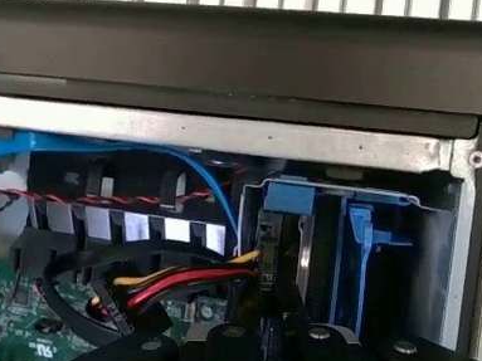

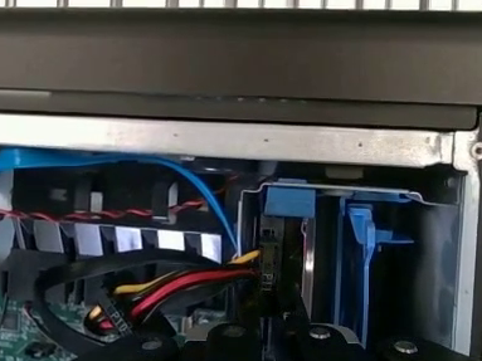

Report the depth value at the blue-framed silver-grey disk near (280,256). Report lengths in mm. 170 mm.
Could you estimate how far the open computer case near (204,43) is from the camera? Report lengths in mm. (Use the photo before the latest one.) 158 mm.
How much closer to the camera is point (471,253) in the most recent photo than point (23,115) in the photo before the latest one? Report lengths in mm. 24 mm.
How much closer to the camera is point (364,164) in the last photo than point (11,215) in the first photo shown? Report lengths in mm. 205 mm.
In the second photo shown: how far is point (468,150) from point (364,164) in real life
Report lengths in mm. 30 mm.
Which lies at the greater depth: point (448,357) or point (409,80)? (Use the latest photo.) Point (409,80).
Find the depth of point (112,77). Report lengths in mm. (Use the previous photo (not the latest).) 163 mm.
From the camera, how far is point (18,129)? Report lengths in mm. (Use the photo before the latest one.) 175 mm.
